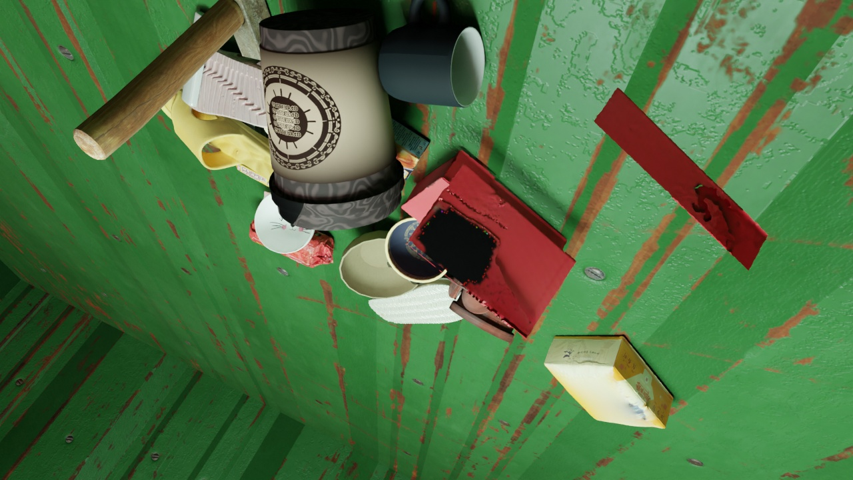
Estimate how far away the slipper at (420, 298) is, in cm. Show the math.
Opposite edges: (368, 305), (449, 282)
Actual span across the view: about 16.2 cm
Span in pixels = sqrt((449 - 368)^2 + (305 - 282)^2) = 84 px
Focal length: about 610 px
Depth = focal length * actual span / span in pixels = 610 * 16.2 / 84 = 117.6 cm
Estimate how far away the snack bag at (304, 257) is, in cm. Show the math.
Opposite edges: (248, 235), (333, 248)
Actual span across the view: about 16.9 cm
Span in pixels = sqrt((333 - 248)^2 + (248 - 235)^2) = 86 px
Depth = focal length * actual span / span in pixels = 610 * 16.9 / 86 = 119.9 cm
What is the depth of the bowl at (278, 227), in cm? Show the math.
Opposite edges: (257, 206), (305, 246)
Actual span across the view: about 11.6 cm
Span in pixels = sqrt((305 - 257)^2 + (246 - 206)^2) = 62 px
Depth = focal length * actual span / span in pixels = 610 * 11.6 / 62 = 114.1 cm
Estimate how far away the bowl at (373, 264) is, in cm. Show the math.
Opposite edges: (361, 235), (395, 296)
Actual span across the view: about 12.5 cm
Span in pixels = sqrt((395 - 361)^2 + (296 - 235)^2) = 70 px
Depth = focal length * actual span / span in pixels = 610 * 12.5 / 70 = 108.9 cm
